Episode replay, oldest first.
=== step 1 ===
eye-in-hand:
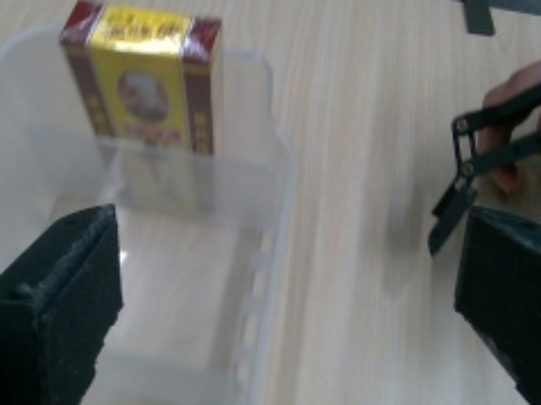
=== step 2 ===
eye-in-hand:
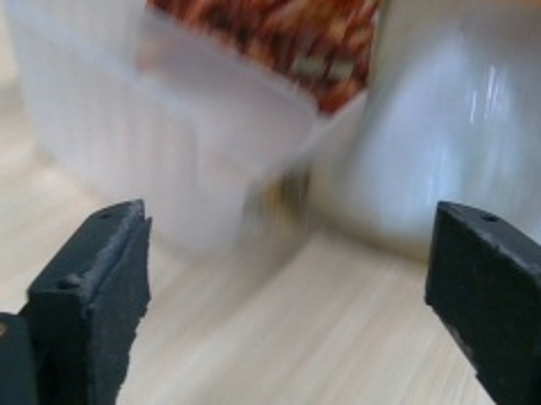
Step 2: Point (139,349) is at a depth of 0.203 metres.
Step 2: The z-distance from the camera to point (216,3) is 0.287 metres.
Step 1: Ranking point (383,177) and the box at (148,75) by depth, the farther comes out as point (383,177).
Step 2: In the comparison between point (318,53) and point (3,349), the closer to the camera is point (3,349).
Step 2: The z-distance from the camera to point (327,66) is 0.311 metres.
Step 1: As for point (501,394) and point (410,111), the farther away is point (410,111).
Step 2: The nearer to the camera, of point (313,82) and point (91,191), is point (91,191).
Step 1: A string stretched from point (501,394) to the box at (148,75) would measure 0.228 metres.
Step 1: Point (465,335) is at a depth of 0.266 metres.
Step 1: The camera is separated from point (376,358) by 0.254 metres.
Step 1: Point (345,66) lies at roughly 0.371 metres from the camera.
